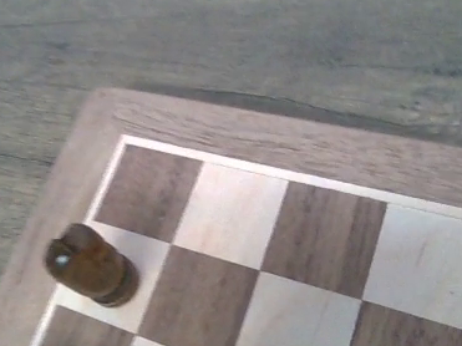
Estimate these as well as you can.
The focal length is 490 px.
The board at (313, 258) is how far from the camera? In mm, please. Roughly is fine. Reply in plain English.
From the viewpoint of this photo, the board at (313, 258) is 144 millimeters away.
The board at (313, 258) and the dark brown pawn at (84, 261): distance? In mm, please. Roughly is fine. Reply in plain English.
The straight-line distance between the board at (313, 258) and the dark brown pawn at (84, 261) is 67 millimeters.
Would you mind estimating how wide the dark brown pawn at (84, 261) is? In mm, please. Roughly is fine. Reply in plain English.
The real-world width of the dark brown pawn at (84, 261) is close to 15 millimeters.
